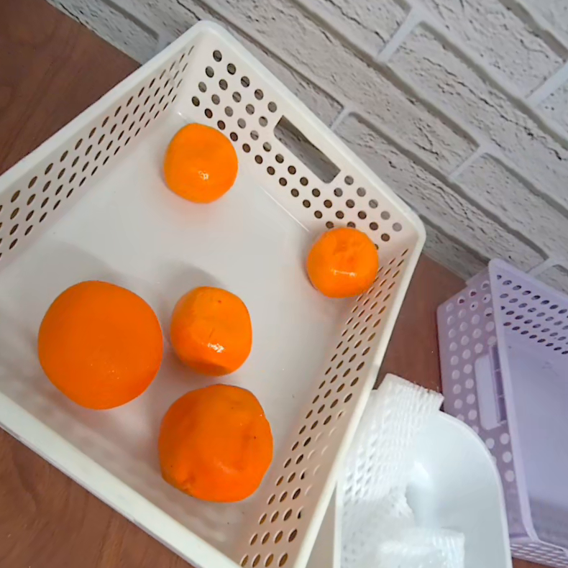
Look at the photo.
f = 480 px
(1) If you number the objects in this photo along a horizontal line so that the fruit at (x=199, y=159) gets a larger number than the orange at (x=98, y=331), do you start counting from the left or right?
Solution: Left
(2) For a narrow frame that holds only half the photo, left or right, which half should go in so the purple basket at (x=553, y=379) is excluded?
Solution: Left
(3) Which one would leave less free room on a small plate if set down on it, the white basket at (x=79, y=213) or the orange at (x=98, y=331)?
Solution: The white basket
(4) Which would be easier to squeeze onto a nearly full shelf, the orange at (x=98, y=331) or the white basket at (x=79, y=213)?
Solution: The orange
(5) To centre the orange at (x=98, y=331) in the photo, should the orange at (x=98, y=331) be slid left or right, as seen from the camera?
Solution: Right
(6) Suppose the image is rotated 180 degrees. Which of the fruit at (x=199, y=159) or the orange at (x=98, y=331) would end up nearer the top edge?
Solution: The orange
